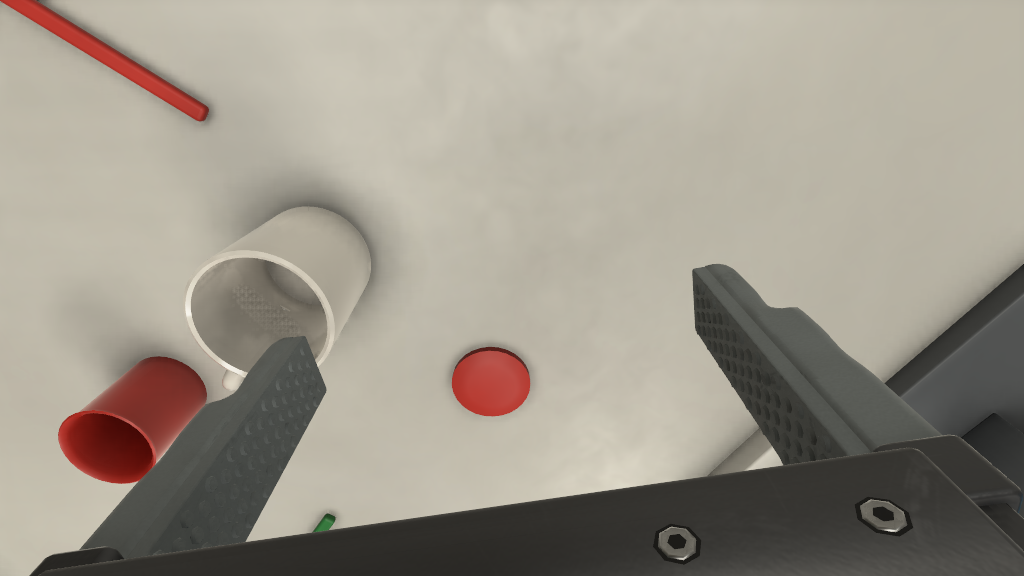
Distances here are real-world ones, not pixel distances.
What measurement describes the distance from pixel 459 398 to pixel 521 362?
0.193 ft

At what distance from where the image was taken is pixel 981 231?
0.368m

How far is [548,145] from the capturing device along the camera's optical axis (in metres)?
0.344

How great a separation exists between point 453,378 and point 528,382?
0.193ft

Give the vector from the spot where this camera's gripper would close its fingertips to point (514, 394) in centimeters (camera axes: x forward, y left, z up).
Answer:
(26.1, -0.5, -7.1)

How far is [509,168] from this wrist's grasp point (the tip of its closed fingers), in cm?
21.8

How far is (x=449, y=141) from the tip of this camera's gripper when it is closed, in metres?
0.222

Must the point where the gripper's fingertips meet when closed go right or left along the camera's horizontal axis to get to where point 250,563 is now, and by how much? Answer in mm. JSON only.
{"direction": "left", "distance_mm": 28}

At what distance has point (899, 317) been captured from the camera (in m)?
0.396

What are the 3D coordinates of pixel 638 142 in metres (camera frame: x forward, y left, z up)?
(0.343, -0.083, 0.095)

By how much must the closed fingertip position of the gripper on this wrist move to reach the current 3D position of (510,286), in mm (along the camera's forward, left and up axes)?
(233, -2, 14)

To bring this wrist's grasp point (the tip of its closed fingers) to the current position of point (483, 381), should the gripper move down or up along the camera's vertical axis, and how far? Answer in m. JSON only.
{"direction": "down", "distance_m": 0.060}

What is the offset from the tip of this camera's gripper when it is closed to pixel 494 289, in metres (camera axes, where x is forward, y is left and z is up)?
(0.234, 0.009, 0.012)

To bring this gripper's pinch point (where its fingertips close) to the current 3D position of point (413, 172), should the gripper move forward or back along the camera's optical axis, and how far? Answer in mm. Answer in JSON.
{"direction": "forward", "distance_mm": 199}

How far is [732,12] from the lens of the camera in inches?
12.27

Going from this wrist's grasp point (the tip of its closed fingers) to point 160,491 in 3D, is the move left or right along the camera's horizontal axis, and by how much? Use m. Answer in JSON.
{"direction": "left", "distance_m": 0.062}

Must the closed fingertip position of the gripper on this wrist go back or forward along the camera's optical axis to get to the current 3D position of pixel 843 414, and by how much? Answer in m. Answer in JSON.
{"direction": "back", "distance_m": 0.069}

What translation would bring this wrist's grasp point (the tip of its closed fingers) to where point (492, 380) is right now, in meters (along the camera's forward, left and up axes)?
(0.255, 0.012, -0.059)

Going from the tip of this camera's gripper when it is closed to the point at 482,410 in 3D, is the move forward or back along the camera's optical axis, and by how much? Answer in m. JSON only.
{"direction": "forward", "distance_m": 0.268}

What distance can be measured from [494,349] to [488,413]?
5.8 cm
